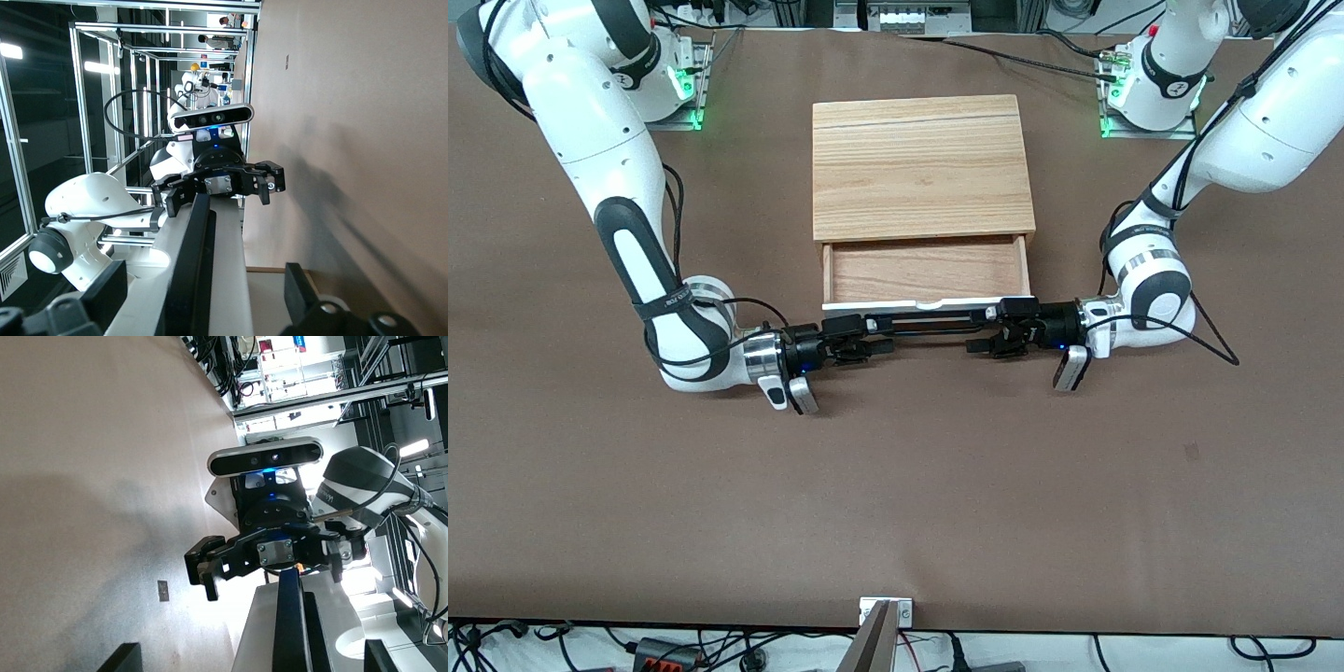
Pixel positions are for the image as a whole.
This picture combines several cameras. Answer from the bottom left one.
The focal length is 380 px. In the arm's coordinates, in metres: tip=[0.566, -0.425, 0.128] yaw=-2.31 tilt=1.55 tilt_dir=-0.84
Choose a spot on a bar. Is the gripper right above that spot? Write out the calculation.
Bar: pixel (292, 656)
Where the gripper would land: (255, 647)
Gap right in the picture: about 0.001 m
Gap up in the picture: about -0.011 m
Picture right, in the arm's axes = (cos(yaw), sin(yaw)) = (cos(-2.31), sin(-2.31)) = (-0.674, -0.739)
Picture up, in the arm's axes = (-sin(yaw), cos(yaw)) = (0.739, -0.674)
Move = gap right * picture right + gap up * picture up = 0.001 * (-0.674, -0.739) + (-0.011) * (0.739, -0.674) = (-0.009, 0.007) m
New position = tip + move = (0.566, -0.425) + (-0.009, 0.007) = (0.557, -0.418) m
Distance to move = sqrt((-0.009)^2 + 0.007^2) = 0.011 m
Lined up (within 0.02 m)? 0.011 < 0.02, so yes
